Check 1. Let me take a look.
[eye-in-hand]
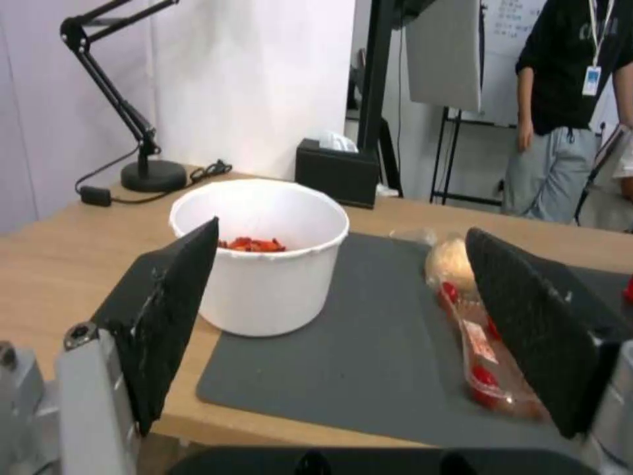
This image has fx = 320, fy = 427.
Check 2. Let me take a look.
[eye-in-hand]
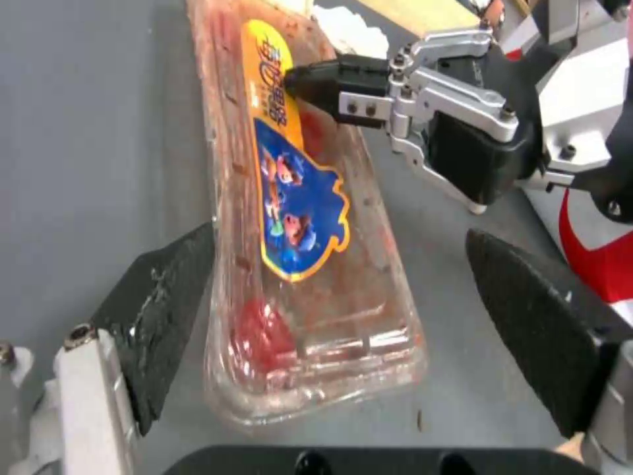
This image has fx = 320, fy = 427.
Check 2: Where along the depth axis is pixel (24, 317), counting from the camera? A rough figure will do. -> About 0.11 m from the camera.
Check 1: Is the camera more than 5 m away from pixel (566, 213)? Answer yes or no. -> No
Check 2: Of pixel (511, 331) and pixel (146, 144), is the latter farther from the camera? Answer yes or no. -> Yes
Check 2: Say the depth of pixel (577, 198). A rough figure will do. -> About 0.33 m from the camera.
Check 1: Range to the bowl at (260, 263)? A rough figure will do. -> Maybe 0.33 m.
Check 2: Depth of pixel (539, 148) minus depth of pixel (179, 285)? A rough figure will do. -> Approximately 0.05 m.
